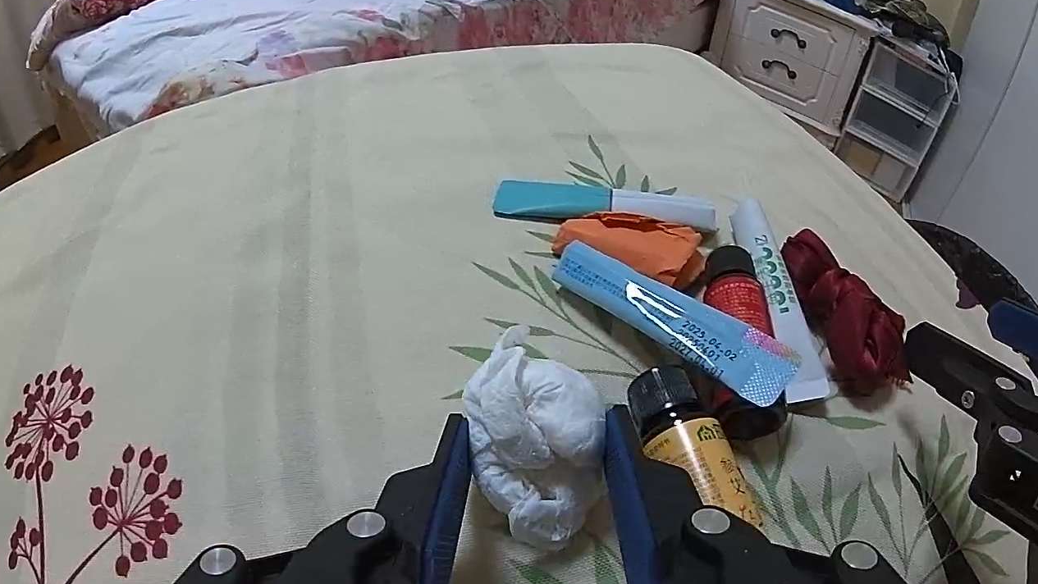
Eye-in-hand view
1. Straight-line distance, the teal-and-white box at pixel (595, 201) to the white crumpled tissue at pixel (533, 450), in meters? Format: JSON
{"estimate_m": 0.127}
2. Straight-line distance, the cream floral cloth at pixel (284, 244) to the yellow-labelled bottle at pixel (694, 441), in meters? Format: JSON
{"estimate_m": 0.171}
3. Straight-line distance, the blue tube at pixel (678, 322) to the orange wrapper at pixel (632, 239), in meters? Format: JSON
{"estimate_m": 0.048}
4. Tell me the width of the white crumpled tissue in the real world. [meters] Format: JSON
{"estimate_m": 0.042}
